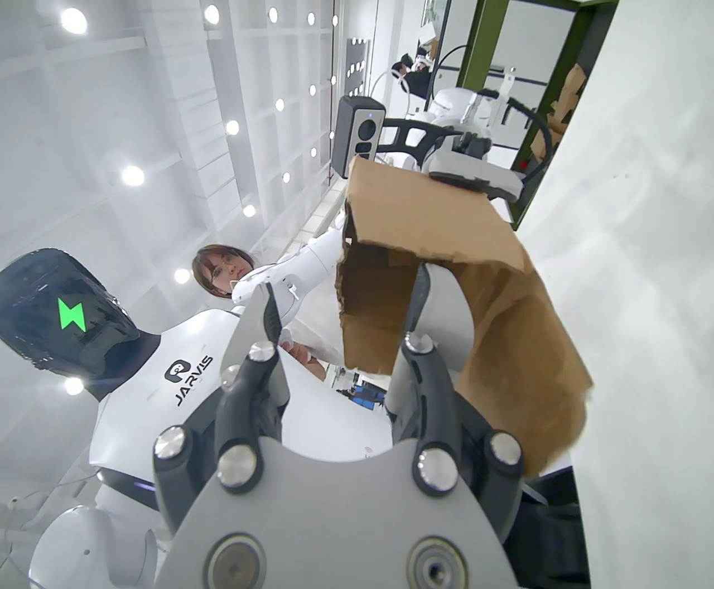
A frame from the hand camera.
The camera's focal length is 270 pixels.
### What's the range from the camera to the spot at (88, 76) (meters)?
around 2.71 m

### What depth does the camera see the spot at (544, 501) at (meters)?
around 0.60 m

### what depth is the spot at (73, 212) at
Measure in meters.
around 2.90 m

### How far away does the spot at (588, 342) sit from the point where this was shot (meters)?
around 0.31 m

### Distance from camera: which is greater, the spot at (159, 83) or the spot at (129, 27)?
the spot at (159, 83)

### does the spot at (231, 95) exceed 2 m in distance from the camera
True or false?
true

